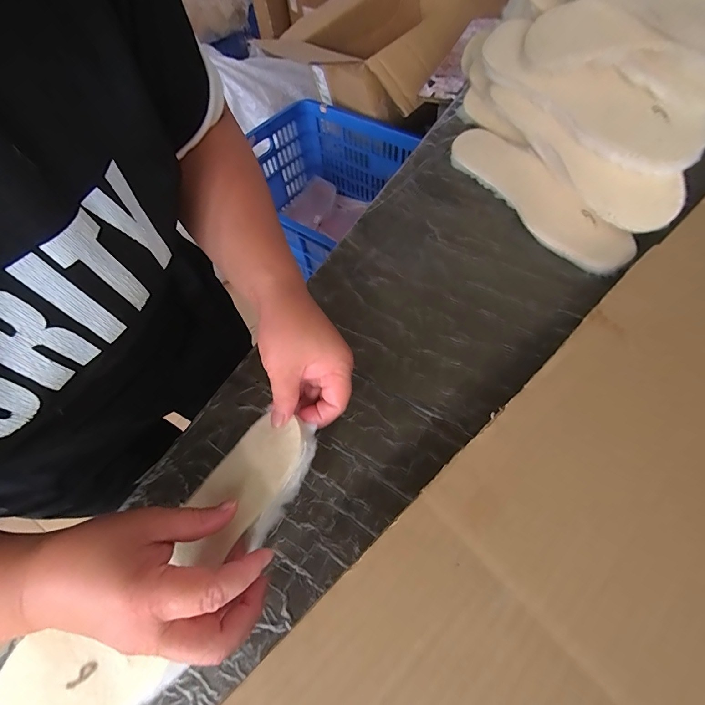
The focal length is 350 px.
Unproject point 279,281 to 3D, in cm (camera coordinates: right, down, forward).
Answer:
(-5.9, -5.7, 28.5)

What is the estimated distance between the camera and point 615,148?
379mm

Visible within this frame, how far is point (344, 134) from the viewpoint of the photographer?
1.006 m

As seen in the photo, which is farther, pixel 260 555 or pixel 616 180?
pixel 616 180

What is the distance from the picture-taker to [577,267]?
0.411 m

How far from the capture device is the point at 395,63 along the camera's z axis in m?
0.837

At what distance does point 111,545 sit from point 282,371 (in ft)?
0.486

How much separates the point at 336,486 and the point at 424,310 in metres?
0.209

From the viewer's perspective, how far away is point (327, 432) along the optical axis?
1.117 ft

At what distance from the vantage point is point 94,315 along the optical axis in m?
0.215

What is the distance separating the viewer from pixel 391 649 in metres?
0.192

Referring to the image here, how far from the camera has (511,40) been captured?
1.402 feet

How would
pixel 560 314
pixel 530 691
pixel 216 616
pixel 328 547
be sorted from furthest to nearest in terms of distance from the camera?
pixel 560 314, pixel 328 547, pixel 216 616, pixel 530 691

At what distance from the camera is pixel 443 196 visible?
48.5 cm

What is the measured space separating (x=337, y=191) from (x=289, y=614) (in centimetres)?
116.7

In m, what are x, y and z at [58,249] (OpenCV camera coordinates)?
(-0.154, -0.054, 0.185)

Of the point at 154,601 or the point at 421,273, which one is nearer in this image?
the point at 154,601

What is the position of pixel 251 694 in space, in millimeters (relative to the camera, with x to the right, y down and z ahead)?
(-53, 178, 185)

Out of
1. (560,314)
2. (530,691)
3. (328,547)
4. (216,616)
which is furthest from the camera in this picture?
(560,314)

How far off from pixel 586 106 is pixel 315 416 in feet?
1.518

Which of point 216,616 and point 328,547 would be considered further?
point 328,547

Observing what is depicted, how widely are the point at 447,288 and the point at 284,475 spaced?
0.273m

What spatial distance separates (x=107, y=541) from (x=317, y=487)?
15.7 cm
